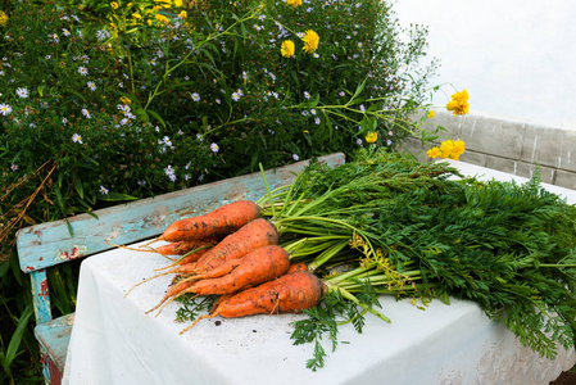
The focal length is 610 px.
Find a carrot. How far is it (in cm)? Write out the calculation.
Position in the image: (228, 249)
Opposite edges: (125, 295), (275, 227)
Span in pixels = sqrt((275 - 125)**2 + (295 - 227)**2) = 165 px
True span ~ 20.9 cm
Depth = focal length * true span / span in pixels = 610 * 20.9 / 165 = 77.3 cm
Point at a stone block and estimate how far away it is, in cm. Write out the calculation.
Position in the image: (493, 136)
Opposite edges: (462, 128), (522, 141)
Span in pixels = sqrt((522 - 462)**2 + (141 - 128)**2) = 61 px
True span ~ 20.4 cm
Depth = focal length * true span / span in pixels = 610 * 20.4 / 61 = 204.0 cm
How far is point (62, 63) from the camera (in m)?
1.04
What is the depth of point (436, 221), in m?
0.80
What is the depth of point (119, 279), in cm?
79.0
